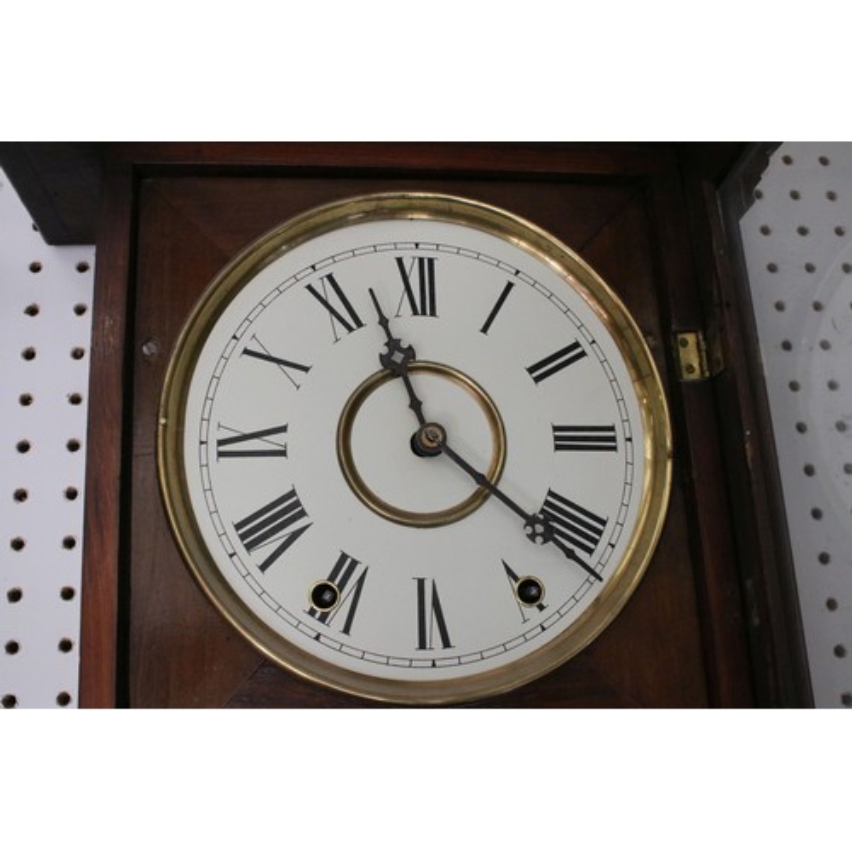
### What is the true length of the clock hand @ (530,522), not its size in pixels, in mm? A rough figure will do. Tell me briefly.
Looks like 92 millimetres.

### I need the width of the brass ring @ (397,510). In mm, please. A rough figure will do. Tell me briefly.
I'd put it at 65 millimetres.

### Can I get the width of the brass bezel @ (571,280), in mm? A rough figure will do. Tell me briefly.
I'd say 204 millimetres.

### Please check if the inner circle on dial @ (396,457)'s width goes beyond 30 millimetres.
Yes.

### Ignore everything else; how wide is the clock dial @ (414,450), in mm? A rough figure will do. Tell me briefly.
Best guess: 202 millimetres.

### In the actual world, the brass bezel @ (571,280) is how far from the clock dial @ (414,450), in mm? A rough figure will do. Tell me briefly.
Around 100 millimetres, point to point.

